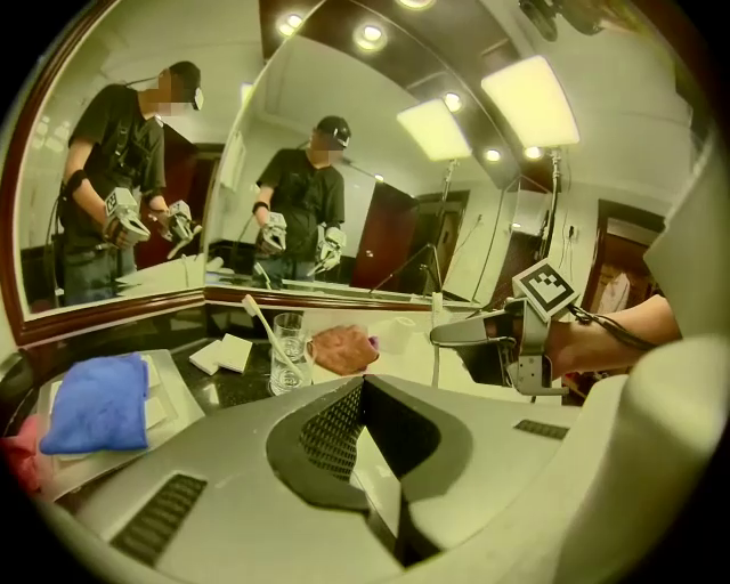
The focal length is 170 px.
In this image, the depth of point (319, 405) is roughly 6.9 cm.
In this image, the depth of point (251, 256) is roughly 146.5 cm.
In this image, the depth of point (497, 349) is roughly 17.0 cm.
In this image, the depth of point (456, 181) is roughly 158.2 cm.
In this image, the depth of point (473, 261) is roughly 142.4 cm.
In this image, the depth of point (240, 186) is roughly 123.2 cm.
